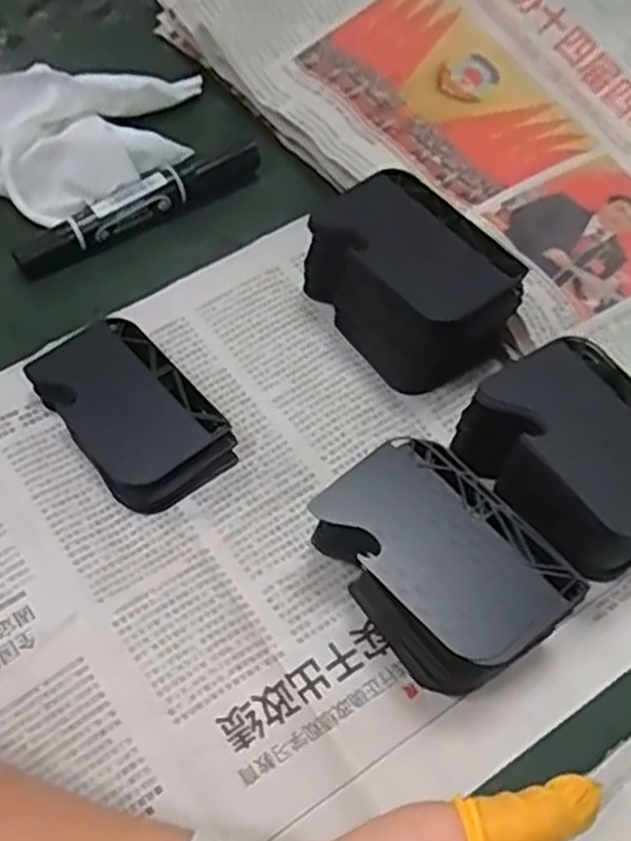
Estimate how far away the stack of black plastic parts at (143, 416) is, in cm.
34.9
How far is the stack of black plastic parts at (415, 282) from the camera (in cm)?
35.4
